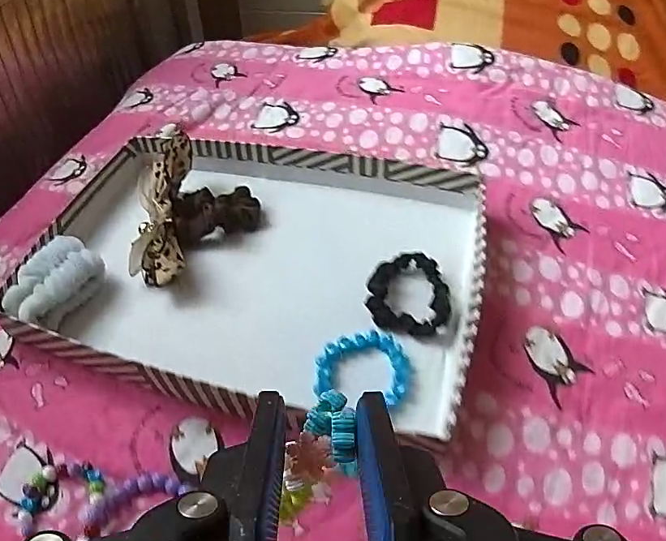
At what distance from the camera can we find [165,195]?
0.389 metres

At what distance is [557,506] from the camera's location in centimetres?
23.7

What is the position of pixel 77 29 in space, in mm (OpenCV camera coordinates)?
(-359, -346, 586)

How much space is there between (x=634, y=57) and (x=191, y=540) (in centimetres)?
65.4

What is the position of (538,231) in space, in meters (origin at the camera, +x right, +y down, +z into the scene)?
(0.168, -0.032, 0.386)

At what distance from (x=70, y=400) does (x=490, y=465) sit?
0.267 metres

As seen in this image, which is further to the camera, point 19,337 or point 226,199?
point 226,199

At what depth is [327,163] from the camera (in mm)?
412

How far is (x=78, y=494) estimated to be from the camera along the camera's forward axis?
248mm

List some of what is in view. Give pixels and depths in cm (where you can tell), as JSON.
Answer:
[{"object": "brown scrunchie", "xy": [221, 209], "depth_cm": 38.4}, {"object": "striped tray", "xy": [472, 323], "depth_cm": 28.8}, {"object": "pale blue scrunchie", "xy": [62, 282], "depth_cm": 31.9}, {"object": "colourful beaded bracelet", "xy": [334, 432]}, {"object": "multicolour bead bracelet", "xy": [62, 485]}, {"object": "black scrunchie", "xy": [407, 294], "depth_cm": 34.4}]

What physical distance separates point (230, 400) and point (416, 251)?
0.164 meters

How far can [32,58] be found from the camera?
53.2 cm

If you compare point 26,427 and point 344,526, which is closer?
point 344,526

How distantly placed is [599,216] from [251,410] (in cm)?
32.9

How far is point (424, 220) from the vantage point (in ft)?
1.294

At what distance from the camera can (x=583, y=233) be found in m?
0.383

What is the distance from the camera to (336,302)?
1.119 ft

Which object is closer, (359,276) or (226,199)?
(359,276)
